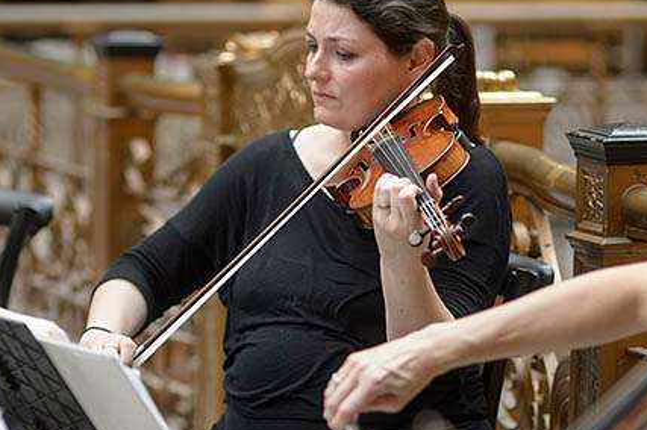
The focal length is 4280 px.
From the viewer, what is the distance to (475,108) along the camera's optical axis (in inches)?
231

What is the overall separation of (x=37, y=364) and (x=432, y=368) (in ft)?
1.39

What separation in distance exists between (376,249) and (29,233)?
1.34 m

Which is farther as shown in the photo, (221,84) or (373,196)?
(221,84)

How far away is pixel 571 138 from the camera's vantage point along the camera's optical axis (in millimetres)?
6099

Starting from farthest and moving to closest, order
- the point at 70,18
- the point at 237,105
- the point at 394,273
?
the point at 70,18
the point at 237,105
the point at 394,273

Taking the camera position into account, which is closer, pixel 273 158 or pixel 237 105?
pixel 273 158

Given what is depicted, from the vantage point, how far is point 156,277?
5.89 m

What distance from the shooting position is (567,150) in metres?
17.6

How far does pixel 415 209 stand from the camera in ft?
17.0

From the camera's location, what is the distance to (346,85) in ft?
18.4

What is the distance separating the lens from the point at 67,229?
37.7 feet

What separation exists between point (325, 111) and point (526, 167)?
1.25 metres

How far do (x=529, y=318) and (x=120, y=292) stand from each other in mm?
1427

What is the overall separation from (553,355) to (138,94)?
394cm

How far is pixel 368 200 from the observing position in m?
5.56

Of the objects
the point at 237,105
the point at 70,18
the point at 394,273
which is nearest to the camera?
the point at 394,273

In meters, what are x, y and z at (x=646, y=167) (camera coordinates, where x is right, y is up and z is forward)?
(0.46, 0.07, 6.05)

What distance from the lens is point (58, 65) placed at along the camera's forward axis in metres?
11.1

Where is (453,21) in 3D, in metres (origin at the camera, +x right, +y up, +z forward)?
(0.18, 0.26, 5.80)

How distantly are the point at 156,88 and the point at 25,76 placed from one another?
138 cm

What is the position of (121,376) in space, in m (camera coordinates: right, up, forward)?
(-0.21, -0.17, 4.41)

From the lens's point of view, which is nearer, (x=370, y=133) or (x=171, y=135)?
(x=370, y=133)
